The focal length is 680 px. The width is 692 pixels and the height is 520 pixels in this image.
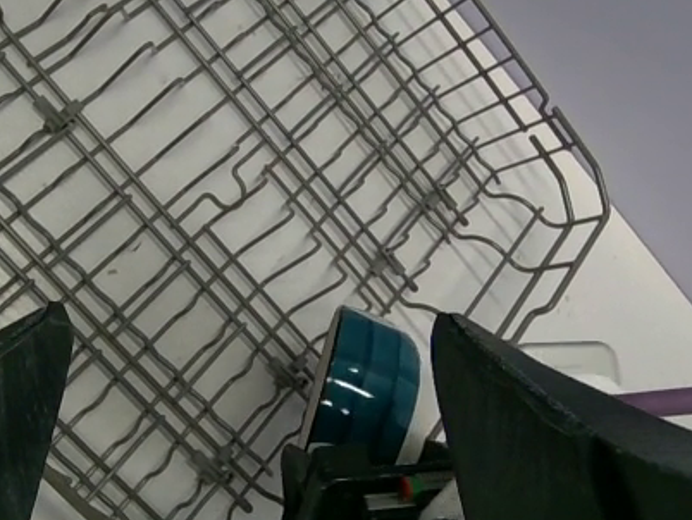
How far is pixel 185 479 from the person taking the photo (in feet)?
1.40

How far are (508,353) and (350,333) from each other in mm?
243

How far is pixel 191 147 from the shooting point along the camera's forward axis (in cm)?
46.5

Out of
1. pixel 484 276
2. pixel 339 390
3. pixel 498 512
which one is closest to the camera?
pixel 498 512

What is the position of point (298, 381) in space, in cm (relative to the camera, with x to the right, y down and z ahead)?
(-3.5, 8.7, 48.4)

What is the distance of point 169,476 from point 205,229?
16.3 cm

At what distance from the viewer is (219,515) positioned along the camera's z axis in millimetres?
441

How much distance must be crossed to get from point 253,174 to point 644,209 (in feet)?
1.41

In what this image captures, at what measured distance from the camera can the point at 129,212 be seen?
1.414ft

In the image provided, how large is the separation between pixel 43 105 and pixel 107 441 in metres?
0.21

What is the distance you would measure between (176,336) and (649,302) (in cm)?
52.6

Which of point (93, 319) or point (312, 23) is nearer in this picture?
point (93, 319)

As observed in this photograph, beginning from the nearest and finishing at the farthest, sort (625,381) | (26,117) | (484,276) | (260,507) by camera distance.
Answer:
(26,117) → (260,507) → (484,276) → (625,381)

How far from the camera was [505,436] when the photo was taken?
108 millimetres

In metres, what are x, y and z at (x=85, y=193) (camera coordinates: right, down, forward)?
(-0.167, -0.042, 0.416)

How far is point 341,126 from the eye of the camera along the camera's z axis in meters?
0.54

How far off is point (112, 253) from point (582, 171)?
1.619 ft

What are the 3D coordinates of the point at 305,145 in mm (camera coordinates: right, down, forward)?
(-32, -89, 521)

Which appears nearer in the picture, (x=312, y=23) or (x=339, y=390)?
(x=339, y=390)

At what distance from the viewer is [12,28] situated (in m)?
0.41

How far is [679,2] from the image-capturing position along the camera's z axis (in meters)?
0.54

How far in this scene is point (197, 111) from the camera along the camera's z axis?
0.47 m

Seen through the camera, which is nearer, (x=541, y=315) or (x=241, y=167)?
(x=241, y=167)
